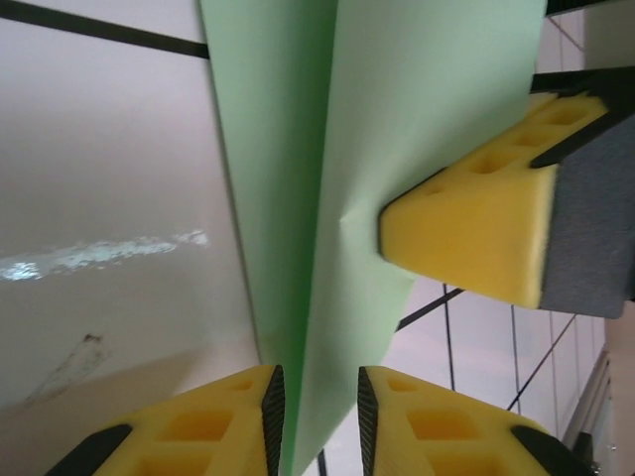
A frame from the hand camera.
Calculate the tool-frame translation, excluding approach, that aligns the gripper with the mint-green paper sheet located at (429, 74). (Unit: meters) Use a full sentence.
The in-plane displacement from the gripper axis to the mint-green paper sheet located at (429, 74) amounts to 0.025 m to the right and 0.066 m up.
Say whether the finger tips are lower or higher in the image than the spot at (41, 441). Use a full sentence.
The finger tips are higher in the image.
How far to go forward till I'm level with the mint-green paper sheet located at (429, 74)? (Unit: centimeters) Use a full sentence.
The gripper's remaining advance to be level with the mint-green paper sheet located at (429, 74) is 3.0 cm.
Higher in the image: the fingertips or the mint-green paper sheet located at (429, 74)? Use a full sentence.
In the image, the mint-green paper sheet located at (429, 74) appears higher than the fingertips.
